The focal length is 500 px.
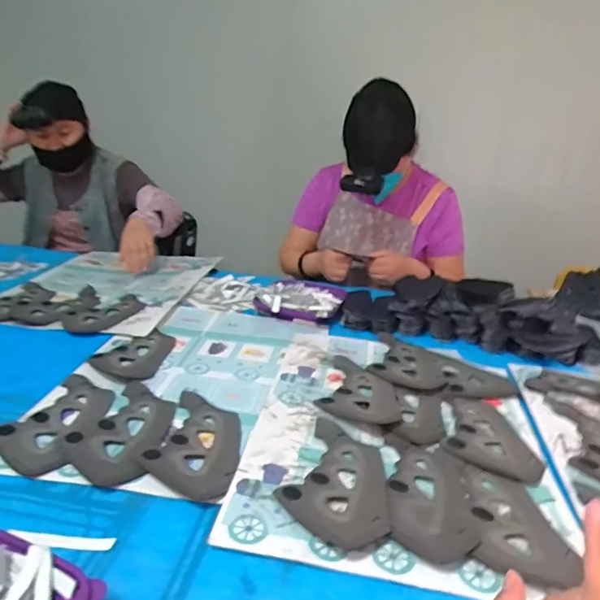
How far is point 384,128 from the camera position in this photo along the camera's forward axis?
1255mm

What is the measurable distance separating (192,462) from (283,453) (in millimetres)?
115

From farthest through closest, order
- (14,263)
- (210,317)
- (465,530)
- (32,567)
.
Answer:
(14,263)
(210,317)
(465,530)
(32,567)

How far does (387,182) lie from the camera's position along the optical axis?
4.194 ft

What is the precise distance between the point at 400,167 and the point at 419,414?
769 millimetres

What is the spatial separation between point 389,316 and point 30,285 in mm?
763

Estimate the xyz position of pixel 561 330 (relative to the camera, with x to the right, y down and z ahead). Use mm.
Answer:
(488, 57, 927)

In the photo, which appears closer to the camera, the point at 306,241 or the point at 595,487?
the point at 595,487

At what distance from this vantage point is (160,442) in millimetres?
627

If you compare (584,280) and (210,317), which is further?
(584,280)

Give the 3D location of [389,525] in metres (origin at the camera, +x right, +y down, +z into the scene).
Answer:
(0.093, 0.236, 0.520)

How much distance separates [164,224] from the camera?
144.2 cm

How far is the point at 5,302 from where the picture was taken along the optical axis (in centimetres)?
100.4

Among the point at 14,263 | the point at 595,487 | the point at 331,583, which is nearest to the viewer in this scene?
the point at 331,583

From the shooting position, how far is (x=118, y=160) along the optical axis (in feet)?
5.583

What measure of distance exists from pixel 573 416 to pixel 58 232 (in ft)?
4.561

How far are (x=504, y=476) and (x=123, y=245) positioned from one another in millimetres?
1046

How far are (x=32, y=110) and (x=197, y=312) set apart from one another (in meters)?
0.865

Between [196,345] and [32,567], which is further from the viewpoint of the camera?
[196,345]

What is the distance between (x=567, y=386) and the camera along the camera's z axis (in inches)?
33.04

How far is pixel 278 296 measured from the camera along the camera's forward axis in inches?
42.19

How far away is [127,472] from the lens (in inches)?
22.65

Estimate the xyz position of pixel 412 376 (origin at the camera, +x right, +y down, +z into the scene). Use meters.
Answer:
(0.191, 0.130, 0.841)
